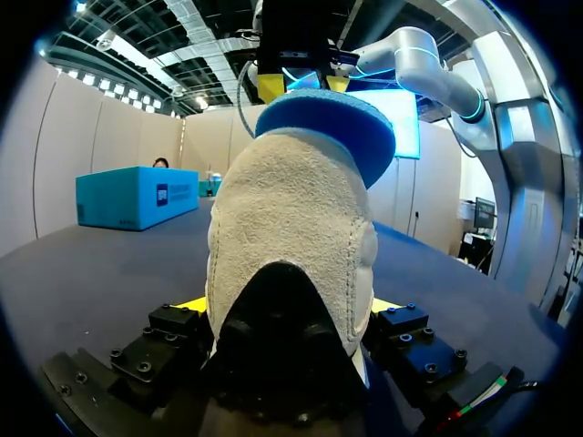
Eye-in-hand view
Length of the straight line joining the surface at (153, 151) and the surface at (255, 175)? 279.1 centimeters
Distance of the surface at (410, 258) relative to the surface at (150, 217)? 54.3 centimeters
Please give distance of the surface at (291, 210) from the surface at (438, 280). 25.5 centimeters
I'd like to know which is nearer the camera: the surface at (410, 258) or the surface at (153, 151). The surface at (410, 258)
